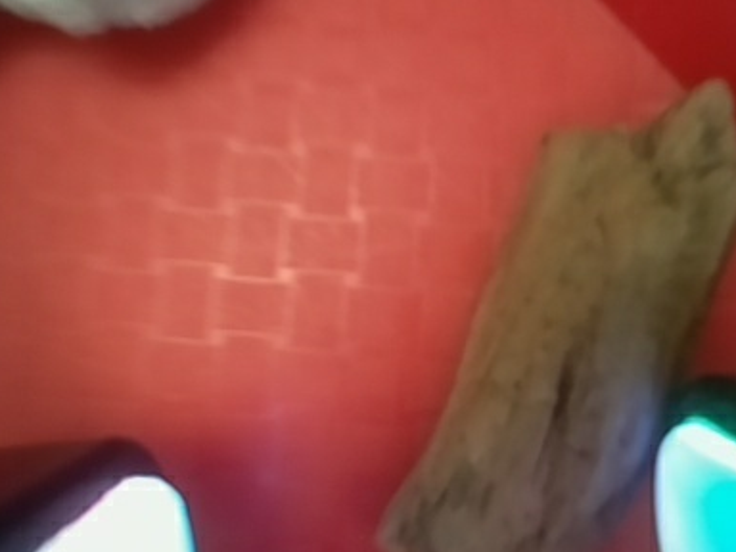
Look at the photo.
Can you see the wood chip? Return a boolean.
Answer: True
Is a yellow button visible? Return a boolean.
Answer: False
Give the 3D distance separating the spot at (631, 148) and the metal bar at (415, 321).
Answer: No metal bar in this image.
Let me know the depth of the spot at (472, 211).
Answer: 7.8 centimeters.
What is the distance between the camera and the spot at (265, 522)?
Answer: 7.8 centimeters.
